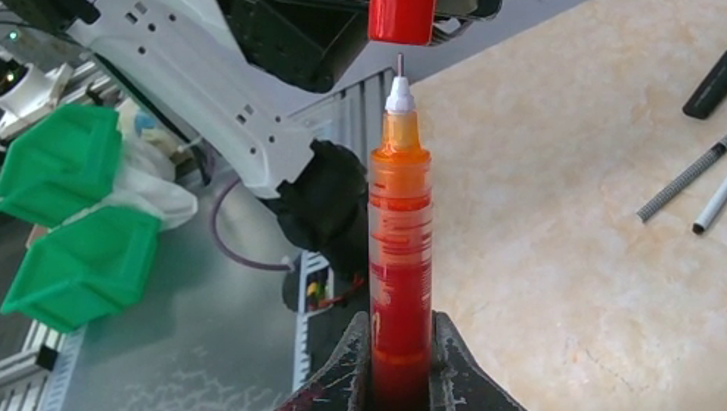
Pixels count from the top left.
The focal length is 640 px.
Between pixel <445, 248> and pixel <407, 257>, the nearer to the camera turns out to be pixel <407, 257>.
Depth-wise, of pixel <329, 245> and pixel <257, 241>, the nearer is pixel <329, 245>.
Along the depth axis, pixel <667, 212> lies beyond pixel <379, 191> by 41.4cm.
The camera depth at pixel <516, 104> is 69.2cm.
